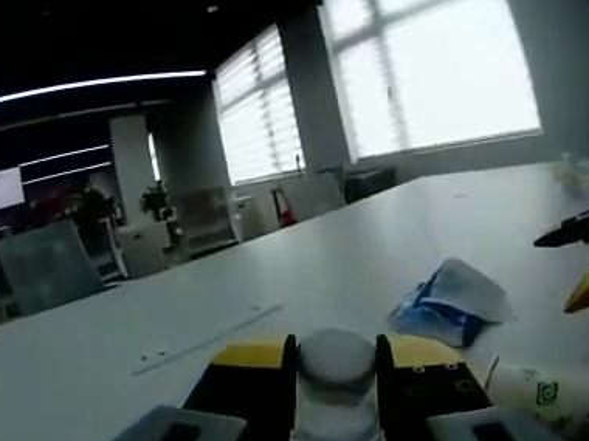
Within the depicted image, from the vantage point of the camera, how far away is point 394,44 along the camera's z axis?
236.1 cm

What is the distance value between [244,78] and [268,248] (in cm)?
354.3

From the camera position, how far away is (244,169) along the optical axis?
4.443 meters

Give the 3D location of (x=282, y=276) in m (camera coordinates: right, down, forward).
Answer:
(-0.029, 0.131, 0.763)

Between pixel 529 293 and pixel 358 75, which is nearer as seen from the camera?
pixel 529 293

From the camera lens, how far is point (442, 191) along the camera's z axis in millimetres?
1299

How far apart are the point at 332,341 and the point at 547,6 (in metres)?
2.427

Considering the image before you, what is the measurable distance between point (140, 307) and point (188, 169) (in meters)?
4.914

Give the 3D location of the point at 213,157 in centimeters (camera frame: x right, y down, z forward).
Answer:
(-127.4, -94.6, 490.7)

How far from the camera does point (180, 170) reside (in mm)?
5395

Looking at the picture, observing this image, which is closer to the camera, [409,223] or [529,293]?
[529,293]

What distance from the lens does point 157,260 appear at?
110.89 inches

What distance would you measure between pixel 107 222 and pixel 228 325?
2.417 meters

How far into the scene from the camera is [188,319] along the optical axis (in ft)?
2.009

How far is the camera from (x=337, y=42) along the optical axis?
2.809m

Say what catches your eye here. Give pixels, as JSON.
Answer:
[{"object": "clear water bottle", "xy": [334, 409]}]

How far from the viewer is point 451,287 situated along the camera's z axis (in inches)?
15.51

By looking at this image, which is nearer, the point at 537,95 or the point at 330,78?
the point at 537,95
